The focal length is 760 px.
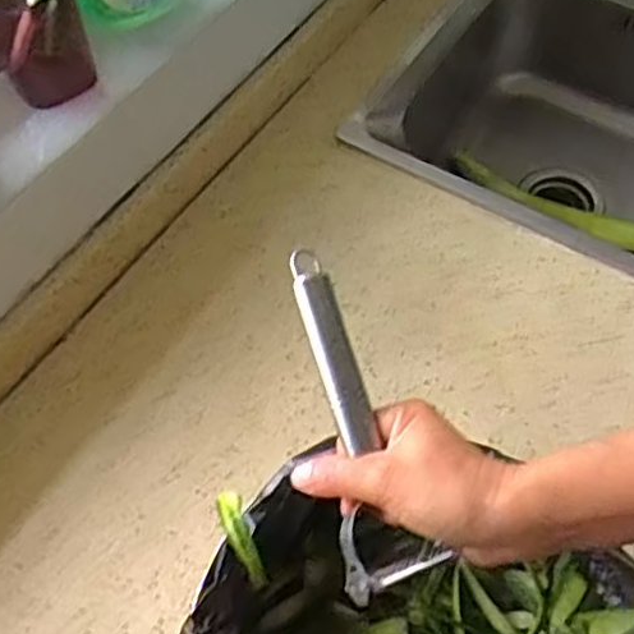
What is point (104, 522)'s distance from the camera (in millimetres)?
583

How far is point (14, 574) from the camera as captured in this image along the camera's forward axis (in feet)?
1.880

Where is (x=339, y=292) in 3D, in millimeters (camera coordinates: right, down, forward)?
(20, -23, 665)

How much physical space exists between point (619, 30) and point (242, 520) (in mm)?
762

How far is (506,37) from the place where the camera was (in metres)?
0.968

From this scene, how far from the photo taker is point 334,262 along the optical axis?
67.7 centimetres

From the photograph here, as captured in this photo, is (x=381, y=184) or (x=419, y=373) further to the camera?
(x=381, y=184)

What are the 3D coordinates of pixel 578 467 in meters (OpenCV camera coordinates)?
(0.119, 0.068, 0.346)

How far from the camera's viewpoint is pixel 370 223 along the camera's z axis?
0.701m

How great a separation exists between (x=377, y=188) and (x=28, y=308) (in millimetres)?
319

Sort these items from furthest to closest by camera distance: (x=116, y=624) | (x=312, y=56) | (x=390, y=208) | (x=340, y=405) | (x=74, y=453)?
1. (x=312, y=56)
2. (x=390, y=208)
3. (x=74, y=453)
4. (x=116, y=624)
5. (x=340, y=405)

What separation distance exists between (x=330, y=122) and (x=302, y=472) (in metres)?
0.476

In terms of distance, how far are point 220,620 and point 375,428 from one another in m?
0.137

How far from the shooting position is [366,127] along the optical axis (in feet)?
2.419

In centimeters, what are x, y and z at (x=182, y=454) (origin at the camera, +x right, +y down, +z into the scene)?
(-10.0, 10.2, 60.3)

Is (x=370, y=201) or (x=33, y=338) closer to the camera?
(x=33, y=338)

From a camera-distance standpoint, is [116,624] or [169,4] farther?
[169,4]

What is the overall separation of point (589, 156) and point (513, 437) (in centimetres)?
58.3

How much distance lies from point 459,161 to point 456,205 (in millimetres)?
265

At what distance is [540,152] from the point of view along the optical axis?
105.0cm

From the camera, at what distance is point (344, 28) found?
81.4 centimetres

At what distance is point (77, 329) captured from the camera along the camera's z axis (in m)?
0.672

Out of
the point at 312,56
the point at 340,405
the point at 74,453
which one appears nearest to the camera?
the point at 340,405
